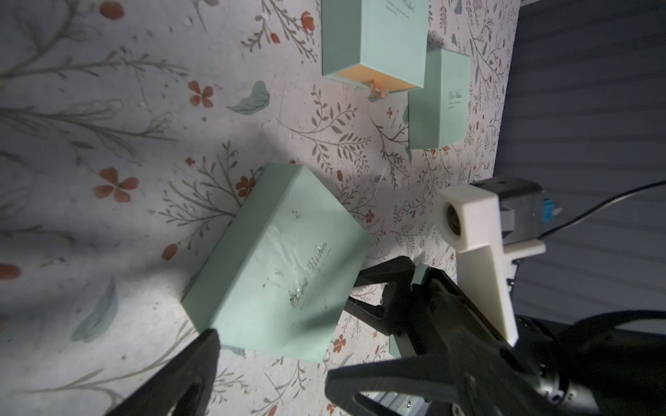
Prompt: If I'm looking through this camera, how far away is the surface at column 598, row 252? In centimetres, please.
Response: 52

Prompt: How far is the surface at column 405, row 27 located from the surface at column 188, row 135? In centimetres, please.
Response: 17

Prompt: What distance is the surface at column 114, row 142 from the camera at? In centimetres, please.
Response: 10

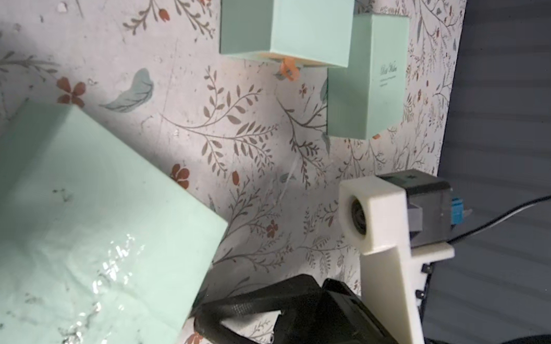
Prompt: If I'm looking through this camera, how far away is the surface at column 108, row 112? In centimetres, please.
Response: 14

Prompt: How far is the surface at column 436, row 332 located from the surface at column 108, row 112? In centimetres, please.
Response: 80

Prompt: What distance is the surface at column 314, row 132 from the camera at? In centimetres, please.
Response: 30

